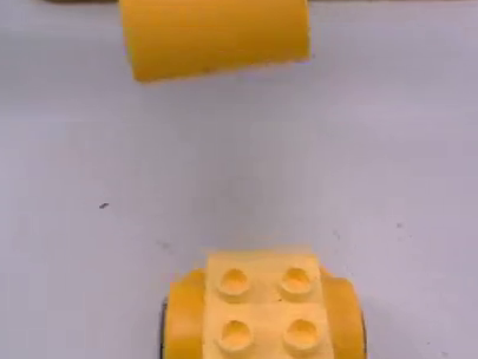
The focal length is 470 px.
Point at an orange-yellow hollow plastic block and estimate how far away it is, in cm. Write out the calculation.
Pixel: (201, 11)
Endpoints: (122, 17), (305, 1)
Size in the image = sqrt((305 - 122)**2 + (17 - 1)**2) = 184 px
Physical size ~ 3.1 cm
Distance from the camera = focal length * physical size / size in the image = 470 * 3.1 / 184 = 7.9 cm
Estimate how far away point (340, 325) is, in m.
0.126
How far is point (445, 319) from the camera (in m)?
0.166
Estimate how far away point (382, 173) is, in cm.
22.1
